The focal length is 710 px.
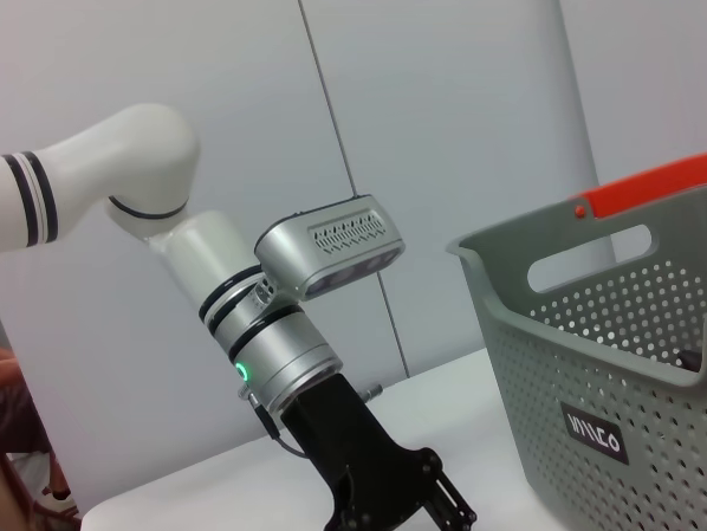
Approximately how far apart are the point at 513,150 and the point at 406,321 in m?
0.242

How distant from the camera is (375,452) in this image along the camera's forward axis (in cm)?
44.5

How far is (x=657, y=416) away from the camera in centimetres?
32.1

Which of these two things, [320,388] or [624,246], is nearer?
[320,388]

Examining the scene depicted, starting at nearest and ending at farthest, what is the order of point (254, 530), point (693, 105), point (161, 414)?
1. point (254, 530)
2. point (693, 105)
3. point (161, 414)

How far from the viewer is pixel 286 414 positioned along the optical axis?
0.459 metres

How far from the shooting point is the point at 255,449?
0.758 meters

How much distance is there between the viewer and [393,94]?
81.2cm

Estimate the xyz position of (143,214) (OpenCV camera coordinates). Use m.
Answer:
(-0.149, -0.036, 0.514)

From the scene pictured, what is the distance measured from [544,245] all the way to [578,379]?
198 millimetres

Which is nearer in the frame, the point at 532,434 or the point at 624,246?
the point at 532,434

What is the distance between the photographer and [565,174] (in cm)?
88.2

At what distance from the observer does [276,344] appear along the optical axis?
46.6 cm

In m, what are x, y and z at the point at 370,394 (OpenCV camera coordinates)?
(0.020, 0.148, 0.821)

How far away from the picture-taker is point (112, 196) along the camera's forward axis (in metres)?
0.499

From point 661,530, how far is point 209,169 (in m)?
0.568

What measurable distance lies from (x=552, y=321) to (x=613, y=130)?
340 millimetres

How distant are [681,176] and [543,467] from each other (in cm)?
26.4

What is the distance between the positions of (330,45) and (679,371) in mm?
586

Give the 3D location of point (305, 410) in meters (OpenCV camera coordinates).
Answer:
(-0.030, 0.091, 0.447)

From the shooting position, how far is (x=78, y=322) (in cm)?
75.4

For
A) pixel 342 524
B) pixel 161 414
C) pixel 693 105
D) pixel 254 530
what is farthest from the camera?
pixel 161 414

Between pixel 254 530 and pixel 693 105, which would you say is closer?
pixel 254 530
